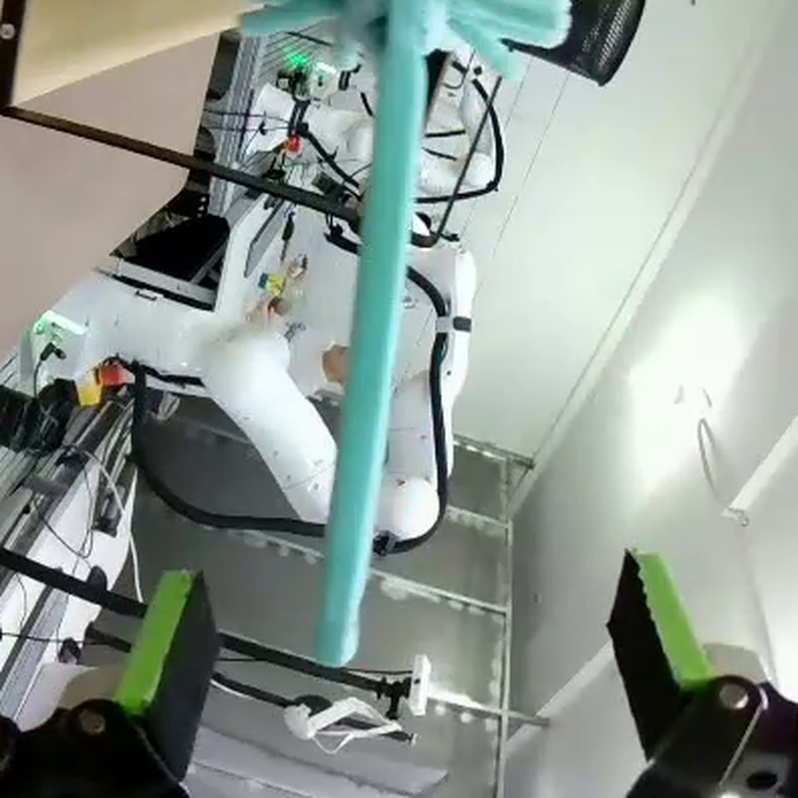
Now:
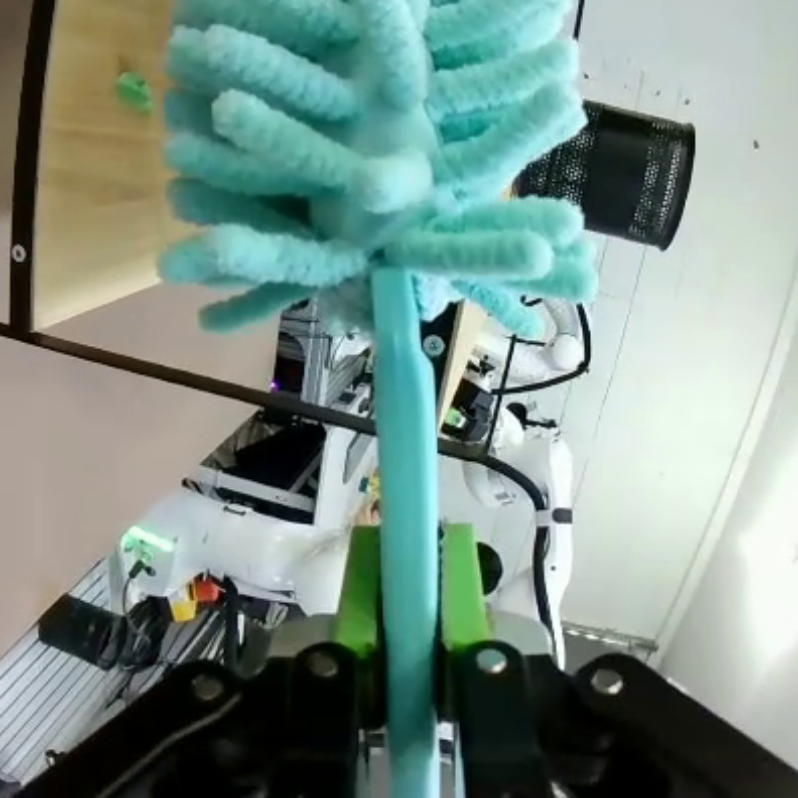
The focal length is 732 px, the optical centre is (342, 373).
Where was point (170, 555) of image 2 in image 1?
[81, 338]
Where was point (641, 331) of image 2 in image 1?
[551, 159]
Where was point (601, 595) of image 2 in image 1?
[486, 407]
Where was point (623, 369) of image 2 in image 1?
[528, 193]
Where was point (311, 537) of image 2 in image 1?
[219, 324]
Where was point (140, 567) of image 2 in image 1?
[50, 350]
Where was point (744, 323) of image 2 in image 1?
[654, 167]
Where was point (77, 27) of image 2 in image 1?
out of view
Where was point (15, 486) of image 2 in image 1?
out of view
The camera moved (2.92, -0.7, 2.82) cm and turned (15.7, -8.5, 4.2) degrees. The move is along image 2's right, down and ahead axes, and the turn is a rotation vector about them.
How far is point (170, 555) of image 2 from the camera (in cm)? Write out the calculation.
In image 1: (81, 338)
Lens distortion: too large to triangulate
Estimated depth ≈ 106.3 cm
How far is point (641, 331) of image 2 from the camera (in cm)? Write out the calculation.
In image 1: (551, 159)
Lens distortion: too large to triangulate
Estimated depth ≈ 344.7 cm
